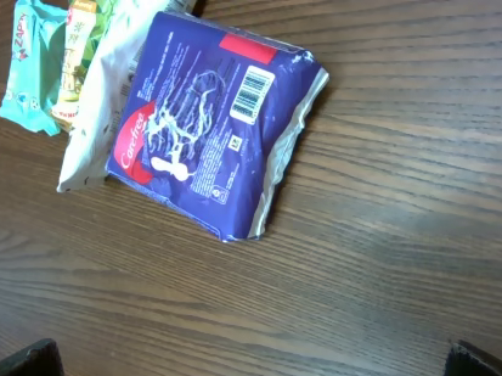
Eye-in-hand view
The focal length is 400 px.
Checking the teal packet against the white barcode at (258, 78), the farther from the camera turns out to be the teal packet.
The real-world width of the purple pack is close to 12.4 cm.
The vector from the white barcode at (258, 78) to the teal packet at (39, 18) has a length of 24.5 cm.
